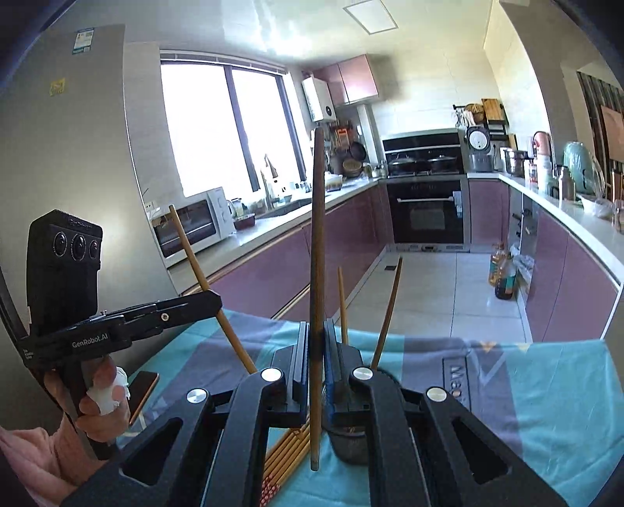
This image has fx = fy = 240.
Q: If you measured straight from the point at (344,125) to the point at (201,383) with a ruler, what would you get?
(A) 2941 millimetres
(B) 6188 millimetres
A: (A) 2941 millimetres
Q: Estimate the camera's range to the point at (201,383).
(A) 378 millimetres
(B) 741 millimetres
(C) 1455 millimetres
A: (A) 378 millimetres
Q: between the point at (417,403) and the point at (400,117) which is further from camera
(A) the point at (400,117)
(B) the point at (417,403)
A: (A) the point at (400,117)
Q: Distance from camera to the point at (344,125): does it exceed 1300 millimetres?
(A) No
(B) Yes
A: (B) Yes
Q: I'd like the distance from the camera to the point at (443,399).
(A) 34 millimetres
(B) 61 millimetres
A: (B) 61 millimetres
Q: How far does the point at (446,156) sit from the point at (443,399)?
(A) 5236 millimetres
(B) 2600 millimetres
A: (B) 2600 millimetres
